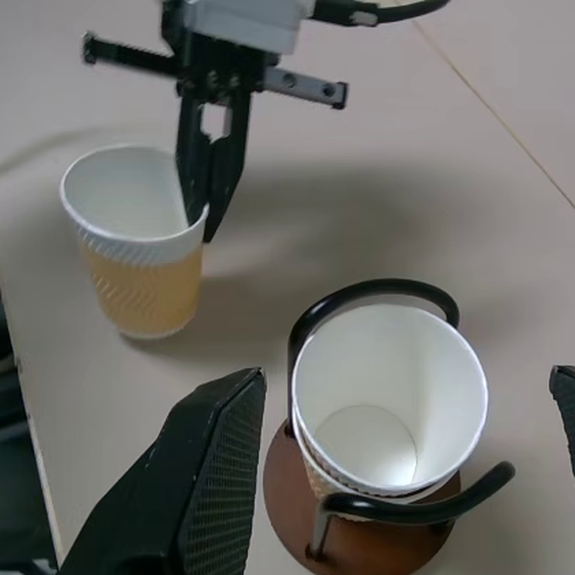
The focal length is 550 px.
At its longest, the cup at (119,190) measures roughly 10cm.
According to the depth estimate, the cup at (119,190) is 28cm from the camera.
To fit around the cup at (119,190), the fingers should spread 6cm.
